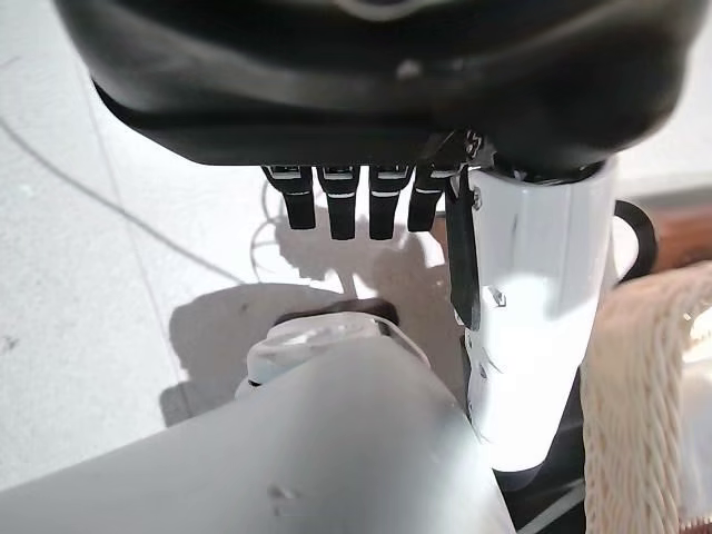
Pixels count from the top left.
* **point (201, 290) camera range:** 488 mm.
* **point (35, 372) camera range:** 469 mm.
* **point (47, 168) camera range:** 460 mm.
* **point (241, 221) camera range:** 495 mm.
